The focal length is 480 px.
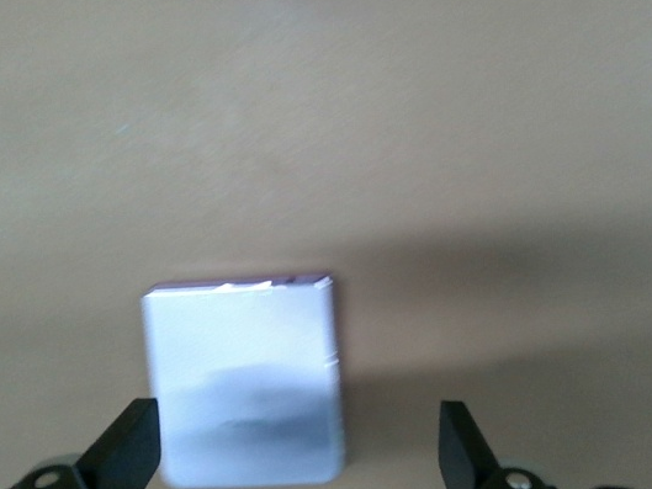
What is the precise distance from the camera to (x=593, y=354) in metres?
0.19

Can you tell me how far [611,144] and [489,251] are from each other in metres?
0.06

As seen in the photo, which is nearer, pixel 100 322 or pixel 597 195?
pixel 597 195

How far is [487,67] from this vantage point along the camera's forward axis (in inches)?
7.29

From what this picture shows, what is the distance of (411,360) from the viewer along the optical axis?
0.20 metres

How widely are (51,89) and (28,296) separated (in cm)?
9.2

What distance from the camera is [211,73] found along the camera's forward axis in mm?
197

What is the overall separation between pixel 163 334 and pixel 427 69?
14.9 cm

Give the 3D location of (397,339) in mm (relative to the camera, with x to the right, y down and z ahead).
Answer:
(30, 40, 201)

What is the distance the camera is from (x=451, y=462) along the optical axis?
0.429ft

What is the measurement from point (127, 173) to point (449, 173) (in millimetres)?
136

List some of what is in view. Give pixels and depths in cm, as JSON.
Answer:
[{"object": "phone", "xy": [244, 379], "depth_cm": 19.0}]

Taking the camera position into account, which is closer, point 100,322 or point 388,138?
point 388,138

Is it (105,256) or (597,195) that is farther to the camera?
(105,256)

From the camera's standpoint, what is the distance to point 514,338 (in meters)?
0.20

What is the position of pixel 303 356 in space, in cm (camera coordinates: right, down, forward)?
(-0.9, 4.4, 18.7)

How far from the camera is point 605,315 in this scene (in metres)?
0.19

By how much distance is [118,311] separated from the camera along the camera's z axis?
0.21 meters
